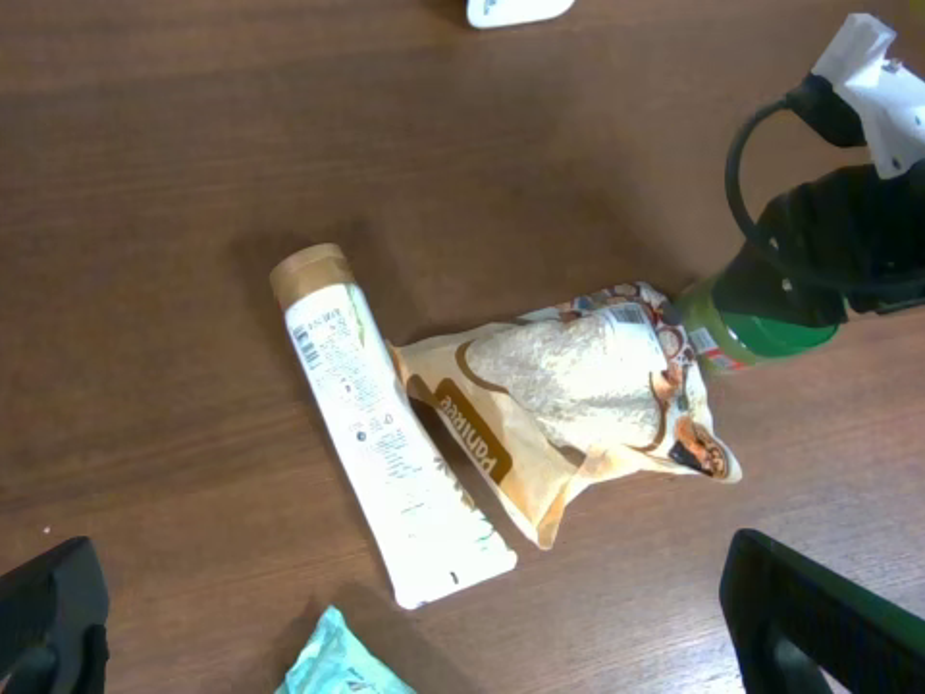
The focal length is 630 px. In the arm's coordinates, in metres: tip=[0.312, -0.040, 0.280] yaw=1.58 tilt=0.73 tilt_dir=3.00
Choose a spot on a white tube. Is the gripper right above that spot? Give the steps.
White tube: pixel (444, 548)
Spot straight below the gripper: (351, 528)
Offset right in the picture ≈ 0.049 m
Offset up in the picture ≈ -0.009 m
Picture right, in the arm's axes = (cos(yaw), sin(yaw)) = (cos(1.58), sin(1.58)) = (-0.009, 1.000)
Picture up, in the arm's axes = (-sin(yaw), cos(yaw)) = (-1.000, -0.009)
Move = offset right × picture right + offset up × picture up = 0.049 × (-0.009, 1.000) + (-0.009) × (-1.000, -0.009) = (0.009, 0.049) m
Goal = tip + move = (0.312, -0.040) + (0.009, 0.049) = (0.321, 0.009) m
Distance to move = √(0.009² + 0.049²) = 0.050 m
Lined up (within 0.02 m)? 0.050 ≥ 0.02, so no
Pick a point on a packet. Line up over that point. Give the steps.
Packet: pixel (563, 392)
Spot straight below the gripper: (351, 528)
Offset right in the picture ≈ 0.127 m
Offset up in the picture ≈ 0.082 m
Picture right, in the arm's axes = (cos(yaw), sin(yaw)) = (cos(1.58), sin(1.58)) = (-0.009, 1.000)
Picture up, in the arm's axes = (-sin(yaw), cos(yaw)) = (-1.000, -0.009)
Move = offset right × picture right + offset up × picture up = 0.127 × (-0.009, 1.000) + 0.082 × (-1.000, -0.009) = (-0.083, 0.126) m
Goal = tip + move = (0.312, -0.040) + (-0.083, 0.126) = (0.229, 0.086) m
Distance to move = √((-0.083)² + 0.126²) = 0.151 m
Lined up before the move (within 0.02 m)? 0.151 ≥ 0.02, so no
